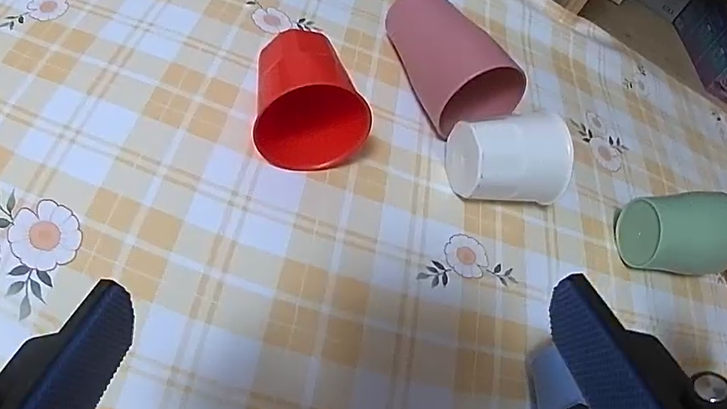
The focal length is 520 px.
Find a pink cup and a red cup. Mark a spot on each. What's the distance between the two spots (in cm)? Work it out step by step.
Pink cup: at (460, 76), depth ≈ 31.8 cm
Red cup: at (311, 122), depth ≈ 32.2 cm
Gap in the image plane ≈ 9.8 cm
Depth gap = 32.2 − 31.8 = 0.4 cm
Distance = √(gap in the image plane² + depth gap²) = √(9.8² + 0.4²) = 9.8 cm
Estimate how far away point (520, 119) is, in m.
0.32
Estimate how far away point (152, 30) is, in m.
0.34
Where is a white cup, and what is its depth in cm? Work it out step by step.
Pixel: (520, 155)
Opposite edges: (509, 116), (509, 200)
Span in pixels = 200 − 116 = 84 px
Physical span ≈ 5.3 cm
Depth = focal length × physical span ÷ span in pixels = 520 × 5.3 ÷ 84 = 32.8 cm
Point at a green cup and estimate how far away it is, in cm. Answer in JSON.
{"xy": [693, 232], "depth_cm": 31.7}
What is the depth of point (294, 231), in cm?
27.9
